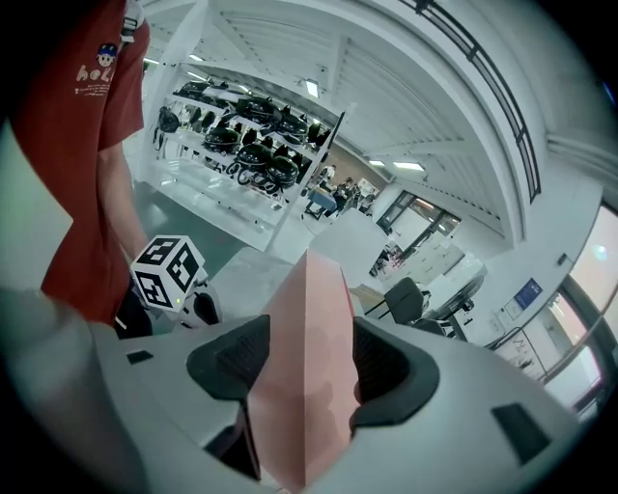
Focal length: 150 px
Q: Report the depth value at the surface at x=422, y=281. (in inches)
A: 100.1in.
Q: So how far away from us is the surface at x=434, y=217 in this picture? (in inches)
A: 140.5in.
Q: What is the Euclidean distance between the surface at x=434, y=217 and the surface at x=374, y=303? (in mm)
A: 3411mm.
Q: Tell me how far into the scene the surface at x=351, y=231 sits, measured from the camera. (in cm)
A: 39.1cm.
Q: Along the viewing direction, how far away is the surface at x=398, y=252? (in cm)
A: 435.9cm.
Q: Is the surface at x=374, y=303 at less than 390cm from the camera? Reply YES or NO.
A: YES.
